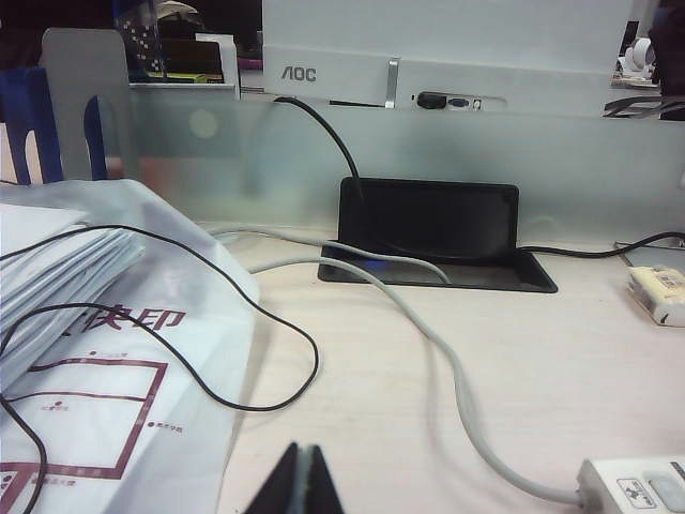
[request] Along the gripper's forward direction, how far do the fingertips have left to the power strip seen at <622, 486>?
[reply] 10.3 cm
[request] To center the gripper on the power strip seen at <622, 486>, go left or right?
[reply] right
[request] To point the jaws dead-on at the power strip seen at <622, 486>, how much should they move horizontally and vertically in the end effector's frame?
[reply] right by 15.1 cm, then down by 15.0 cm
